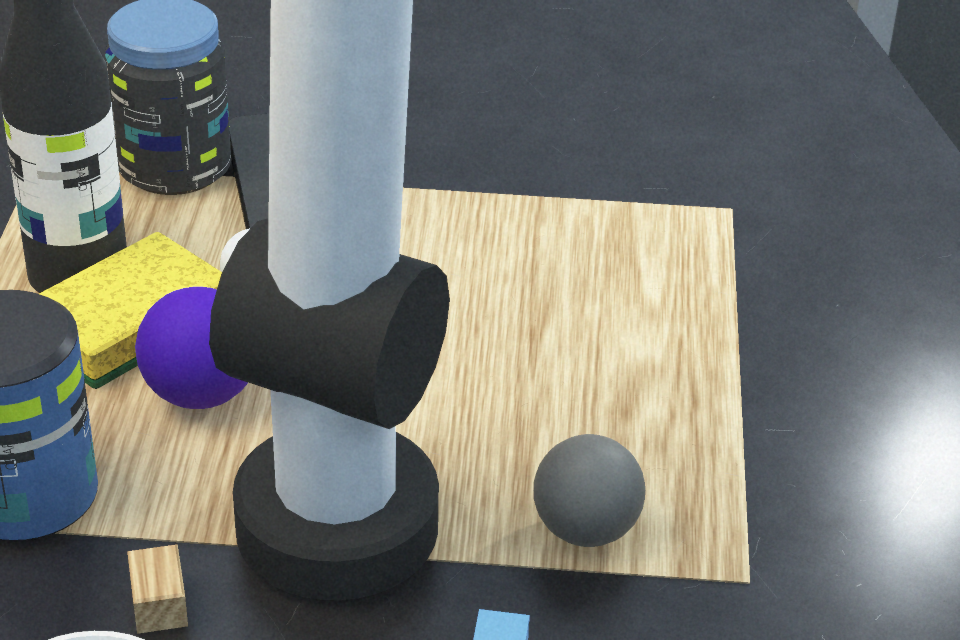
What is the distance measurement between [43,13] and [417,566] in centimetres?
35.8

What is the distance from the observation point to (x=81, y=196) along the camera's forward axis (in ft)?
3.568

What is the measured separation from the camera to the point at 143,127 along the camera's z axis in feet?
3.876

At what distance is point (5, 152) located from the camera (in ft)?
4.111

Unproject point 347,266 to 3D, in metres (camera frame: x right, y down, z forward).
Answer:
(-0.059, -0.024, 0.850)

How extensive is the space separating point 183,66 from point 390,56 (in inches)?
15.25

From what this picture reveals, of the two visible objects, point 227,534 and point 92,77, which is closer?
point 227,534

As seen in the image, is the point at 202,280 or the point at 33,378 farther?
the point at 202,280

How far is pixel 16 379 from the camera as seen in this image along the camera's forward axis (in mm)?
908

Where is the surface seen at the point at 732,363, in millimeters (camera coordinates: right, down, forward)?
(144, 25, 1100)

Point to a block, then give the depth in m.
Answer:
(157, 589), 0.920 m

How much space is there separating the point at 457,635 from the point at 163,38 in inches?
17.06

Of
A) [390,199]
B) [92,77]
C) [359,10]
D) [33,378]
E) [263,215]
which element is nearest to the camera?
[359,10]

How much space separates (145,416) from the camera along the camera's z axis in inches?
41.38

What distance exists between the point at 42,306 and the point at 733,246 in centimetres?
44.6

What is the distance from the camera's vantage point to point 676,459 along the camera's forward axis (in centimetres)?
103.5

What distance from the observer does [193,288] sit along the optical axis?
1.037m

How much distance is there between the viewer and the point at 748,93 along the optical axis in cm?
133.4
